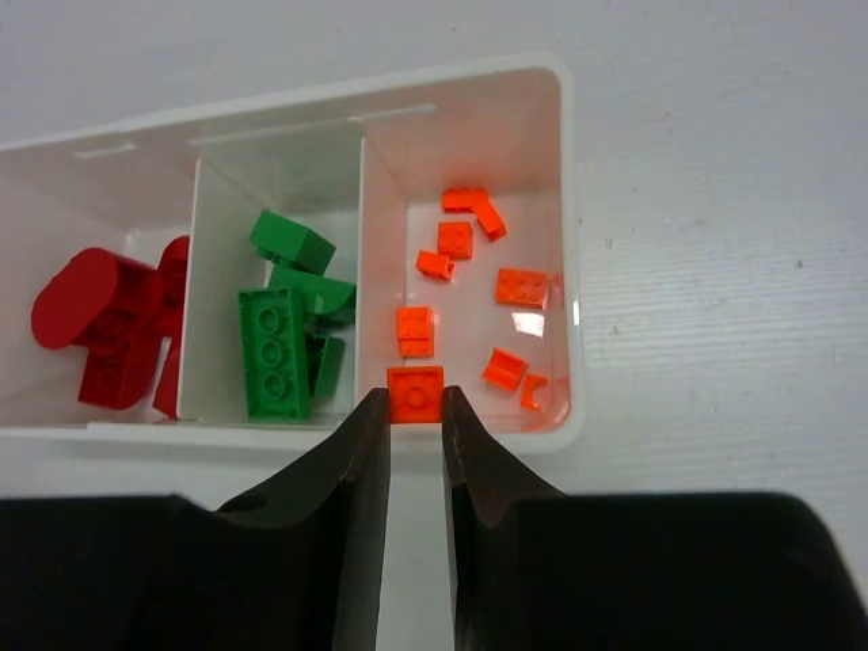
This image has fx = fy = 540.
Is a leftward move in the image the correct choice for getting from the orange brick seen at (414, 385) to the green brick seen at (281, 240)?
Yes.
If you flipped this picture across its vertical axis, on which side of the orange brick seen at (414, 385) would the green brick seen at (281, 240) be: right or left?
Right.
